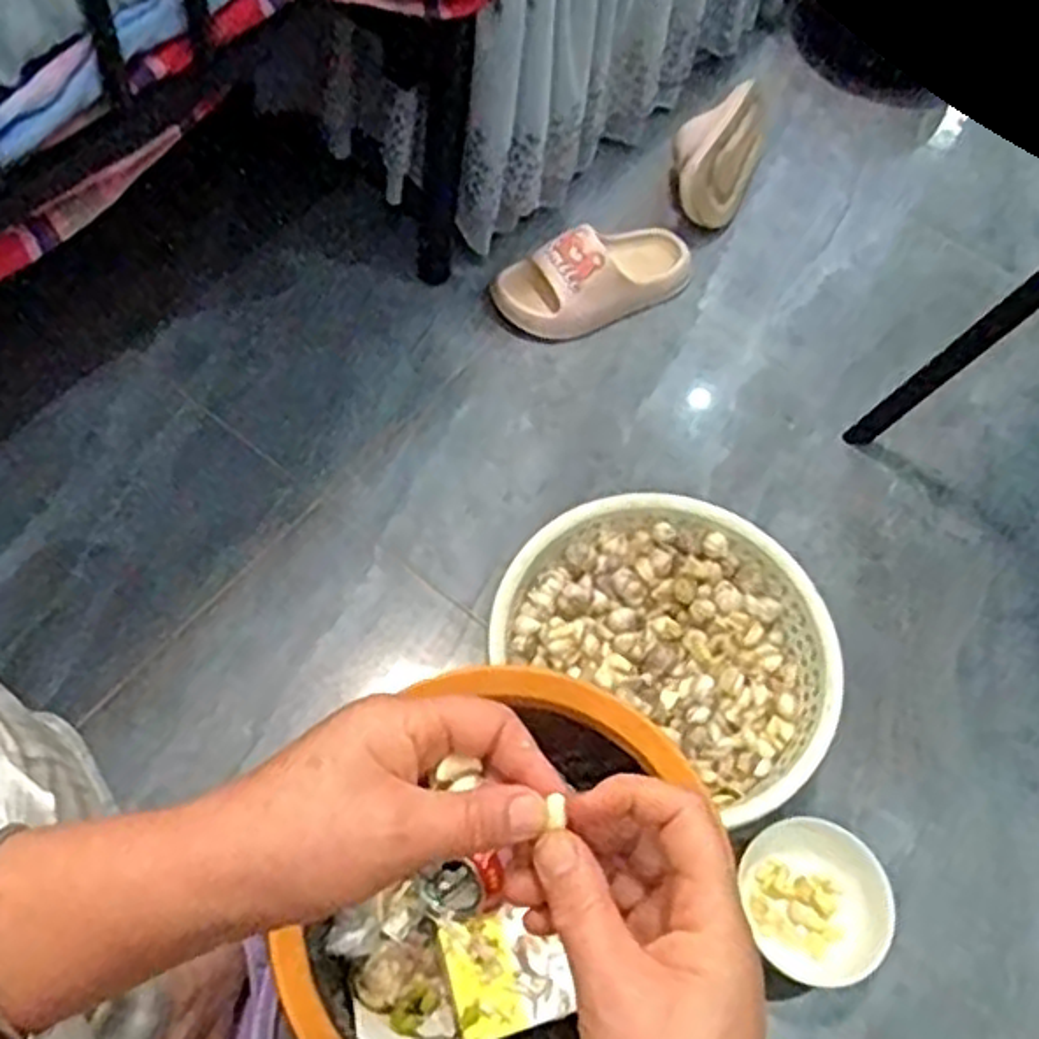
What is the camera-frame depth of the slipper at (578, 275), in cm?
110.1
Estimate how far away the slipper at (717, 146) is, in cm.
119.8
